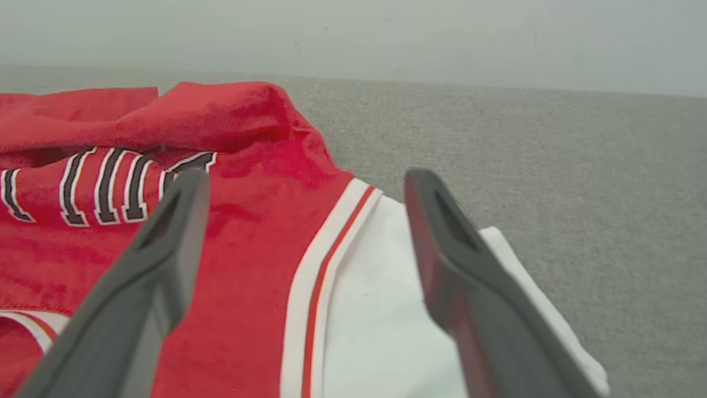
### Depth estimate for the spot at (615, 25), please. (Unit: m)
The spot at (615, 25) sits about 0.542 m away.

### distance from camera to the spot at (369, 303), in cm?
It's roughly 22.9 cm from the lens.

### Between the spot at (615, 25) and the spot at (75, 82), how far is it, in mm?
Somewhere around 560 mm.

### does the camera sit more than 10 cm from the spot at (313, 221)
Yes

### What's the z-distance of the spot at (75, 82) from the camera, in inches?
Maybe 16.9 in.

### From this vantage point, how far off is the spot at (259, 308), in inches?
It's 8.8 in away.

